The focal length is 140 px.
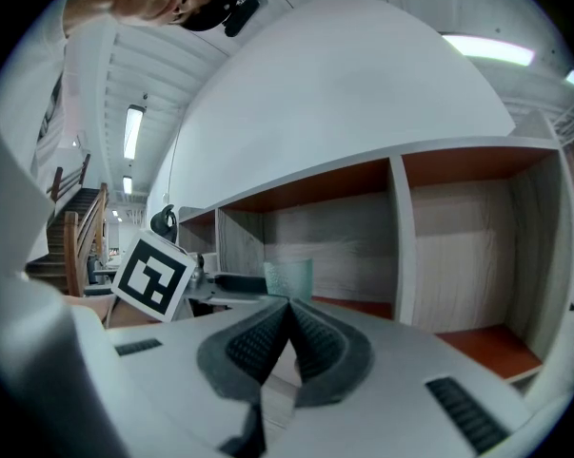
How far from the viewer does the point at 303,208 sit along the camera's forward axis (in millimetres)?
316

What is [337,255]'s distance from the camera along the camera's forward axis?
27.0 centimetres

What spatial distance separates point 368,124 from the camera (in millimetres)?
231

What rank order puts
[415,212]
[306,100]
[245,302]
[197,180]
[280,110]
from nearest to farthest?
1. [245,302]
2. [415,212]
3. [306,100]
4. [280,110]
5. [197,180]

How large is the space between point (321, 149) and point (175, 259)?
329mm

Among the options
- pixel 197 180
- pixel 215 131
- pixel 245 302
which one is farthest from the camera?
pixel 197 180

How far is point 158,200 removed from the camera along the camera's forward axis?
5.305 ft

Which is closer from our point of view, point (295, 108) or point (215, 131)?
point (295, 108)

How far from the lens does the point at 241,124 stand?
482 millimetres

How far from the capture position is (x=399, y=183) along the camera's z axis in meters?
0.109

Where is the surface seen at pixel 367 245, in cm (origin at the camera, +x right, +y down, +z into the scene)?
(14.5, 3.0, 23.8)

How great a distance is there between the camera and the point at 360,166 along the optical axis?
137 millimetres

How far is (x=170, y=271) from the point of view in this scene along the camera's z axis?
0.340ft

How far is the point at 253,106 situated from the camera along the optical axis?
446mm

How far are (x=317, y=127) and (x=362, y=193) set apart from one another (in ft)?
0.658

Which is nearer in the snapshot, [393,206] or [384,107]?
[393,206]

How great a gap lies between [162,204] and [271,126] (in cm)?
174.0

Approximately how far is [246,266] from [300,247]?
0.135 meters

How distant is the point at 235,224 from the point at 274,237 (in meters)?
0.102

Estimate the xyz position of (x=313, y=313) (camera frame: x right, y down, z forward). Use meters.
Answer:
(0.017, 0.054, 0.083)

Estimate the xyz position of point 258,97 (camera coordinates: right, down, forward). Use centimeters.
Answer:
(-11.1, -51.1, 43.4)

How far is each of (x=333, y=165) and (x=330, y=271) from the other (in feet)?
0.677
